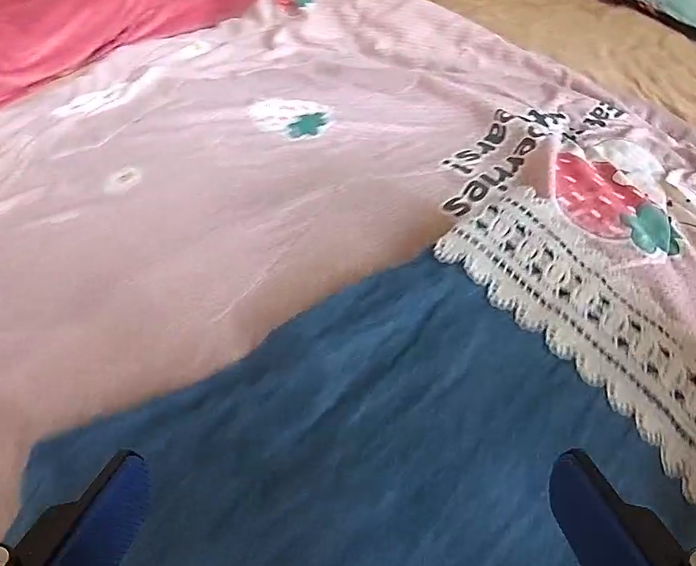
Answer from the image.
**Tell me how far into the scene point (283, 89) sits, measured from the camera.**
About 44.1 cm.

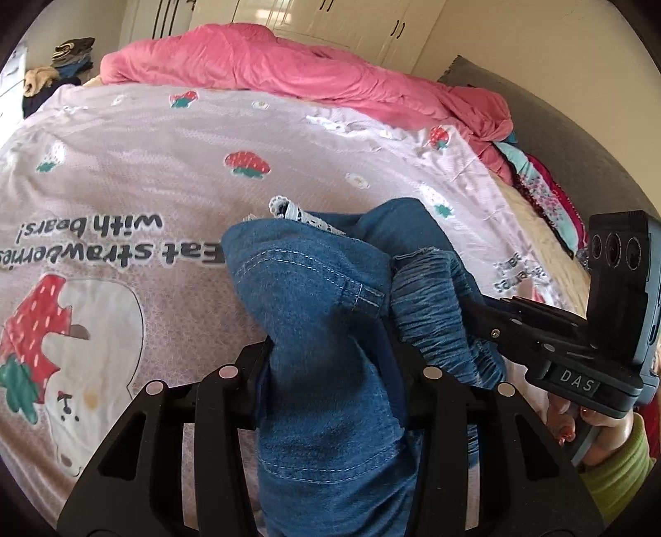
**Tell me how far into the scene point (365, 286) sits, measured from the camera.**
About 11.8 cm.

